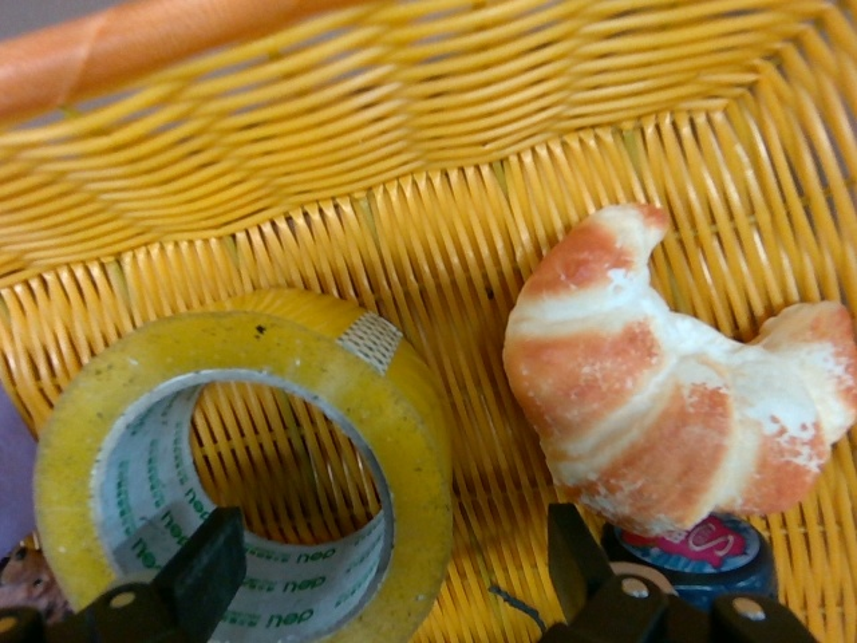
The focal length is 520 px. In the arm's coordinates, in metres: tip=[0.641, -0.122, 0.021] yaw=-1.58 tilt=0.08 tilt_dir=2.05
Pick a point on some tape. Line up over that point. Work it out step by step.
Tape: pixel (121, 494)
Going straight down, the gripper lands at: (397, 512)
Gap right in the image ≈ -0.076 m
Gap up in the image ≈ 0.015 m
Image right, in the arm's axes = (cos(yaw), sin(yaw)) = (cos(-1.58), sin(-1.58)) = (-0.009, -1.000)
Image up, in the arm's axes = (-sin(yaw), cos(yaw)) = (1.000, -0.009)
Move = gap right × image right + gap up × image up = -0.076 × (-0.009, -1.000) + 0.015 × (1.000, -0.009) = (0.016, 0.076) m
Target = tip + move = (0.641, -0.122) + (0.016, 0.076) = (0.657, -0.046) m
Distance to move = √(0.016² + 0.076²) = 0.078 m
Lined up before moving (within 0.02 m)? 0.078 ≥ 0.02, so no
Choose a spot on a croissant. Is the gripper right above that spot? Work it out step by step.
Croissant: pixel (667, 422)
Going straight down, the gripper lands at: (397, 512)
Gap right in the image ≈ 0.073 m
Gap up in the image ≈ 0.039 m
Image right, in the arm's axes = (cos(yaw), sin(yaw)) = (cos(-1.58), sin(-1.58)) = (-0.009, -1.000)
Image up, in the arm's axes = (-sin(yaw), cos(yaw)) = (1.000, -0.009)
Move = gap right × image right + gap up × image up = 0.073 × (-0.009, -1.000) + 0.039 × (1.000, -0.009) = (0.038, -0.073) m
Target = tip + move = (0.641, -0.122) + (0.038, -0.073) = (0.679, -0.195) m
Distance to move = √(0.038² + (-0.073)²) = 0.082 m
Lined up (within 0.02 m)? 0.082 ≥ 0.02, so no
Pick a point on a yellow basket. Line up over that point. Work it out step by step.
Yellow basket: pixel (391, 157)
Going straight down, the gripper lands at: (397, 512)
Gap right in the image ≈ 0.000 m
Gap up in the image ≈ 0.110 m
Image right, in the arm's axes = (cos(yaw), sin(yaw)) = (cos(-1.58), sin(-1.58)) = (-0.009, -1.000)
Image up, in the arm's axes = (-sin(yaw), cos(yaw)) = (1.000, -0.009)
Move = gap right × image right + gap up × image up = 0.000 × (-0.009, -1.000) + 0.110 × (1.000, -0.009) = (0.110, -0.001) m
Target = tip + move = (0.641, -0.122) + (0.110, -0.001) = (0.751, -0.123) m
Distance to move = √(0.110² + (-0.001)²) = 0.110 m
Lined up before moving (within 0.02 m)? 0.110 ≥ 0.02, so no
